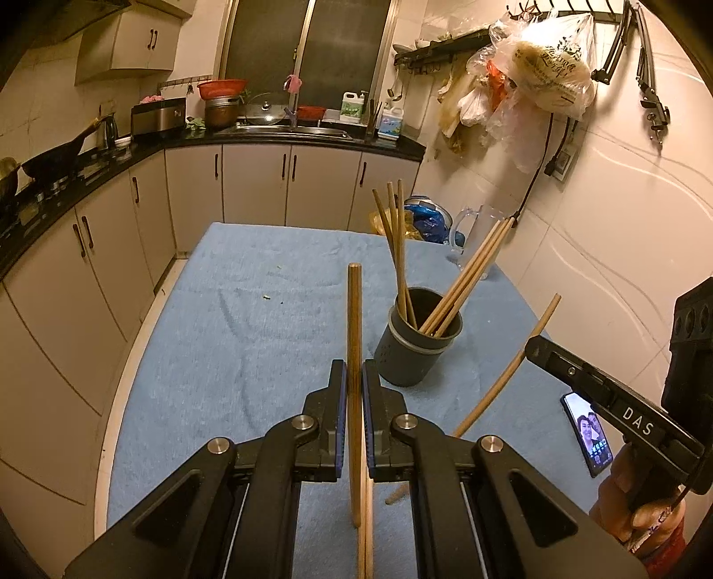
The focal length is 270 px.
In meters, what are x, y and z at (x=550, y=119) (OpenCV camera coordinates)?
(0.540, -0.492, 0.490)

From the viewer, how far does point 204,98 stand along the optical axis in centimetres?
115.7

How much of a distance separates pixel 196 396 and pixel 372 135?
178.9cm

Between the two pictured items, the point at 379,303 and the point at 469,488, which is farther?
the point at 379,303

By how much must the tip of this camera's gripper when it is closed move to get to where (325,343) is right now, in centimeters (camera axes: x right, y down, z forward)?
(-3.9, 2.6, 22.7)

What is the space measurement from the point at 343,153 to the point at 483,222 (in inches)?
40.37

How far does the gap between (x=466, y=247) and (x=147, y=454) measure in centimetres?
65.3

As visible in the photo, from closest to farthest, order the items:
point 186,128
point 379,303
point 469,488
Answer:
1. point 469,488
2. point 379,303
3. point 186,128

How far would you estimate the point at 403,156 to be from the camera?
1329 mm

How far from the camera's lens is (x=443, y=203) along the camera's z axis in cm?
116.4

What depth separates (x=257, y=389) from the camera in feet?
0.940

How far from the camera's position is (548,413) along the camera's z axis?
31.8 cm

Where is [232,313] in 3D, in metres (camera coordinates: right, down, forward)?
(-0.174, 0.023, 0.364)

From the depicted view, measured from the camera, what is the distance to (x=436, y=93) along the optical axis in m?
1.102

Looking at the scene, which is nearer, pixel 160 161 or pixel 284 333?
pixel 284 333

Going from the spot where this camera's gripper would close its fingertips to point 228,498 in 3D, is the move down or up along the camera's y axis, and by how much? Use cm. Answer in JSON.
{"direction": "down", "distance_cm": 1.8}

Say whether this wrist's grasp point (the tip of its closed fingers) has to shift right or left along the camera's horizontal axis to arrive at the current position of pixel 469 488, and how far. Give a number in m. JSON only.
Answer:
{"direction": "right", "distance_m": 0.035}

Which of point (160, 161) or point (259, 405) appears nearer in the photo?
point (259, 405)

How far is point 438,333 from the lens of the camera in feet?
0.984

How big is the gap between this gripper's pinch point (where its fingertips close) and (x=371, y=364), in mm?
16

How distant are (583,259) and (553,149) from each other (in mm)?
314

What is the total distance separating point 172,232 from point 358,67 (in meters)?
1.656

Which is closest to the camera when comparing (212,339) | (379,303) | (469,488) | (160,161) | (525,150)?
(469,488)

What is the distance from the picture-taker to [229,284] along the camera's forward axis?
40.6 centimetres

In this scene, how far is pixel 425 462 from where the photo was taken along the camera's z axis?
0.202 feet

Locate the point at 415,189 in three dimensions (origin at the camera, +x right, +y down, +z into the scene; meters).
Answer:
(0.343, -0.608, 1.437)

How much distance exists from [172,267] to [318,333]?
1.538 m
